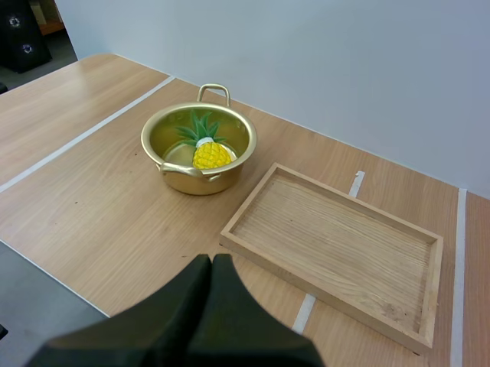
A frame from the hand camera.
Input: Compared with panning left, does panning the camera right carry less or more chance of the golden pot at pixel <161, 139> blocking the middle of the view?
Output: less
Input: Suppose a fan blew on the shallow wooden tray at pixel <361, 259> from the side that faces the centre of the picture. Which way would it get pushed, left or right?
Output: right
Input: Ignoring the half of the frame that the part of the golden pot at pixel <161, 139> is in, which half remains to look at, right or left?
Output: right
